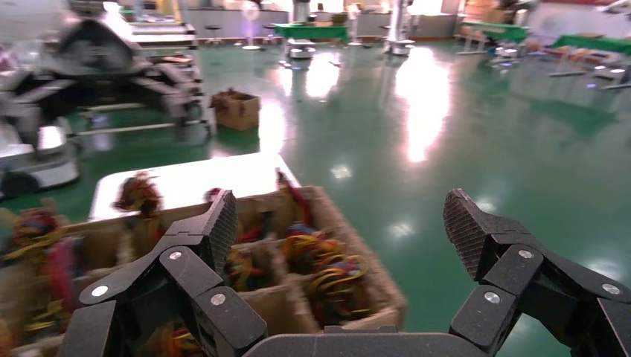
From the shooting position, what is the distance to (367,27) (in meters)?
7.061

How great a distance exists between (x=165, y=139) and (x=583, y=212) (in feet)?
10.704

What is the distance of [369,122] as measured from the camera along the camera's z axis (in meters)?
3.446

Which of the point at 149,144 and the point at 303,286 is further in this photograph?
the point at 149,144

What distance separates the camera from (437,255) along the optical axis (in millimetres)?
1825

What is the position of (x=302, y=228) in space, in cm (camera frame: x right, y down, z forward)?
(-1.9, 5.9, 41.5)

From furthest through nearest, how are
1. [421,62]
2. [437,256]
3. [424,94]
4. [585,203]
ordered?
[421,62], [424,94], [585,203], [437,256]

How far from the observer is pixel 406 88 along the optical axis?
14.737 ft

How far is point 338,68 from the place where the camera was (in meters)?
5.303

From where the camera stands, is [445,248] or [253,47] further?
[253,47]

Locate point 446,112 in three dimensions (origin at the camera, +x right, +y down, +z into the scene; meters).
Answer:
(1.484, -0.800, 3.717)

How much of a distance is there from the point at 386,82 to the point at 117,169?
3.670 meters

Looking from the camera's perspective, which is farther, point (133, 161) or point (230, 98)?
point (230, 98)

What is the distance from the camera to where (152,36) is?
2.939 meters

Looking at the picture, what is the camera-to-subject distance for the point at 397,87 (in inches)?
178.76

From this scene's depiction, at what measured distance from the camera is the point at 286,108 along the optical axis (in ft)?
11.969

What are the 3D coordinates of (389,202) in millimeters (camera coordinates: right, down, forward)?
(497, 141, 2248)

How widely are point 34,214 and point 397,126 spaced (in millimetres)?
3272

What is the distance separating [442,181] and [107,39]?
2.496m

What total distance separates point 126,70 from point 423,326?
1.507 m

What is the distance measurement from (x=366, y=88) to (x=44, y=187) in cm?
361.2

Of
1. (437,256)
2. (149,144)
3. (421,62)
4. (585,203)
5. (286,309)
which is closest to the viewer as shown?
(286,309)

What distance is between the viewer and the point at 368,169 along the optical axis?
2.622 metres
